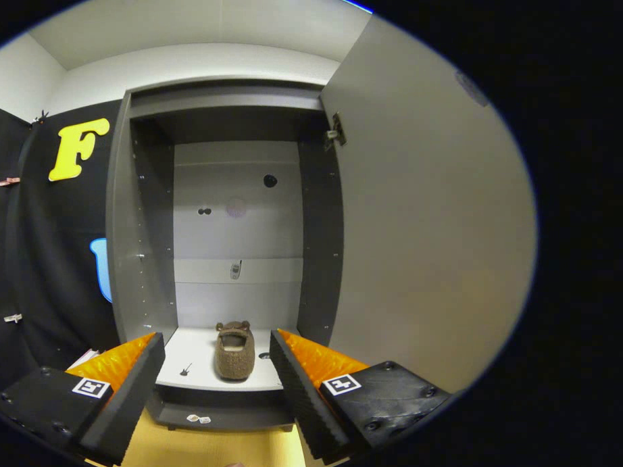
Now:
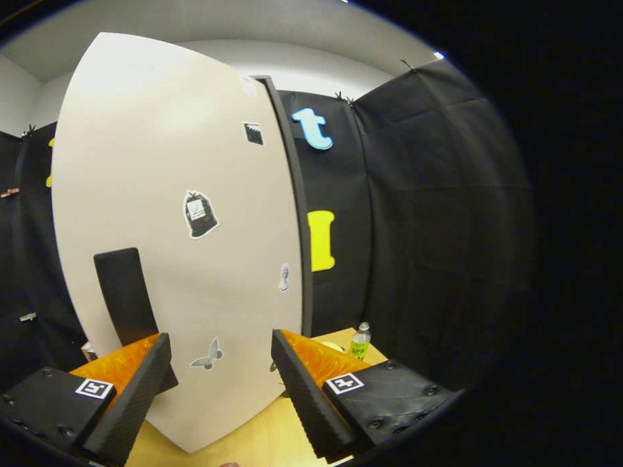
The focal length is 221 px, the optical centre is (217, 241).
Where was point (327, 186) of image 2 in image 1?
hidden
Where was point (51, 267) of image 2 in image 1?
[42, 268]
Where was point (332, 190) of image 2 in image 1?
hidden
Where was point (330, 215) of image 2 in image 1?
hidden
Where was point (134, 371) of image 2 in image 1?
on the gripper
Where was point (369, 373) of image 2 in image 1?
on the gripper
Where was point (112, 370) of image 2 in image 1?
on the gripper
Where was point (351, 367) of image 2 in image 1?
on the gripper
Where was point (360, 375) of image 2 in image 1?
on the gripper
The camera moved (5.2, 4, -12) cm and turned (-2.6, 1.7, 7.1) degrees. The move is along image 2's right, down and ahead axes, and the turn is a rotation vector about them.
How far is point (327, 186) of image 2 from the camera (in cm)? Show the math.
Match in image 1: hidden, so can't triangulate
Depth ≈ 79.5 cm
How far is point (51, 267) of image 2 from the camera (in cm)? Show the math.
Match in image 1: (42, 268)
Lens distortion: too large to triangulate
Depth ≈ 73.2 cm
